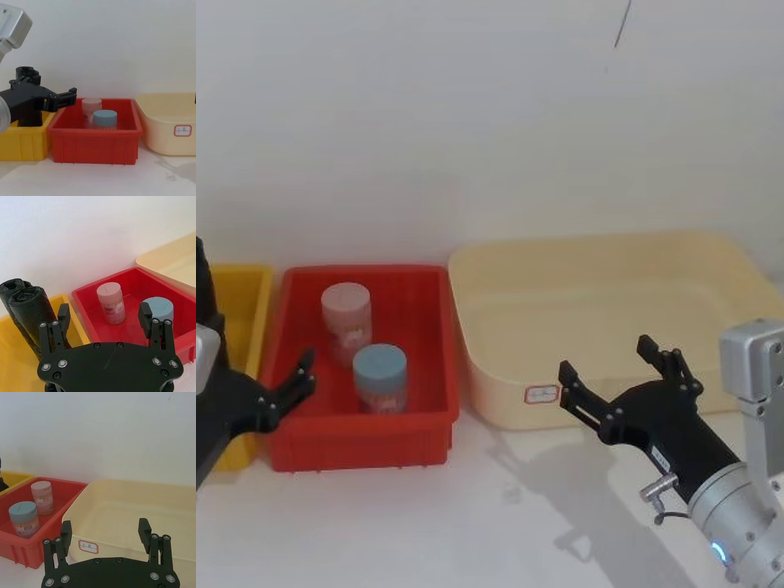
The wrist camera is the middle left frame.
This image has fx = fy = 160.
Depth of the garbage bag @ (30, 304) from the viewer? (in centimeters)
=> I'd estimate 18.9 centimeters.
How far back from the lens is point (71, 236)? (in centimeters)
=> It's 36.9 centimeters away.
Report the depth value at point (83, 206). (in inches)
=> About 14.1 inches.
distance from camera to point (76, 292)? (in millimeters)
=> Approximately 378 millimeters.
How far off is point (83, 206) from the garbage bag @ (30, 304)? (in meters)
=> They're about 0.273 meters apart.
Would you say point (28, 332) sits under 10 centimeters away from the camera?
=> no
